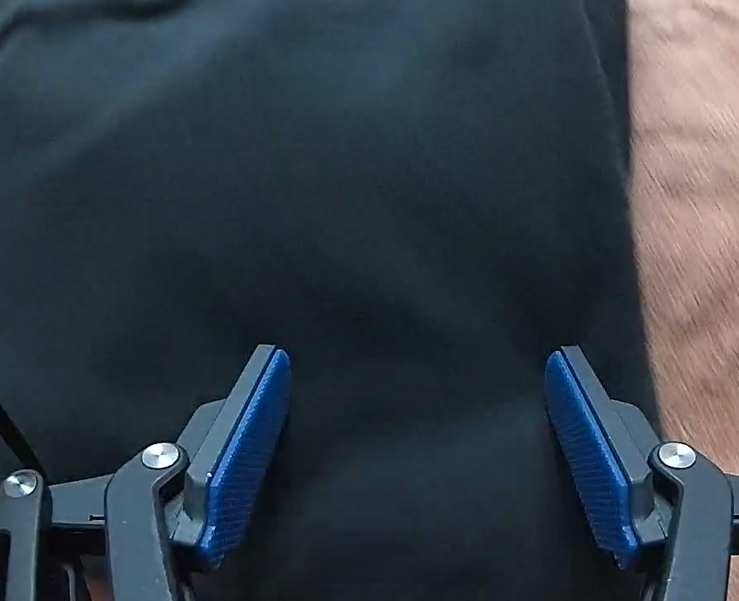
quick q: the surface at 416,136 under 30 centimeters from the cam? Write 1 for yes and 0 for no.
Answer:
1
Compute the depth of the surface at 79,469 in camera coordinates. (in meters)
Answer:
0.136 meters
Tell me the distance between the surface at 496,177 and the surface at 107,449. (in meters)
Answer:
0.131 meters
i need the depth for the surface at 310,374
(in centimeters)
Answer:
13.2 centimeters
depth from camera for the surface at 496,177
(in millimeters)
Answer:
128 millimeters
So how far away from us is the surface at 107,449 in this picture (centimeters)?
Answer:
13.5 centimeters
